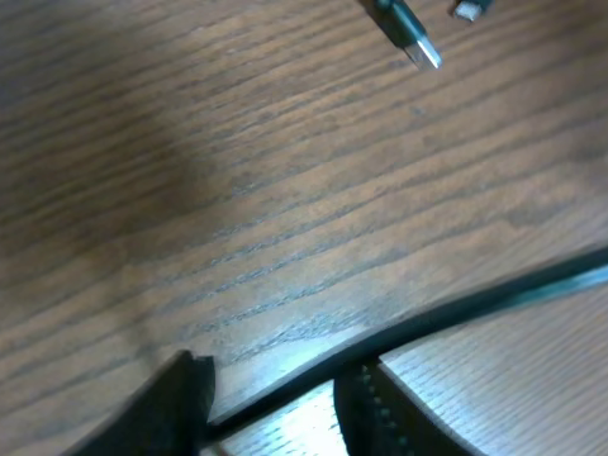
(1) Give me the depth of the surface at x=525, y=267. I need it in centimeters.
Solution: Approximately 19.1 cm
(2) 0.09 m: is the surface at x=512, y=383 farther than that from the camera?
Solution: Yes
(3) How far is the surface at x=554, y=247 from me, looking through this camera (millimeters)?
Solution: Approximately 195 mm
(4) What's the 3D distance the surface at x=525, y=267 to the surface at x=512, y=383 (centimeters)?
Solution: Approximately 5.2 cm
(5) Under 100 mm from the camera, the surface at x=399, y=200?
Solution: No
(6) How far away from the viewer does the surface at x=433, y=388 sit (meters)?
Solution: Approximately 0.181 m
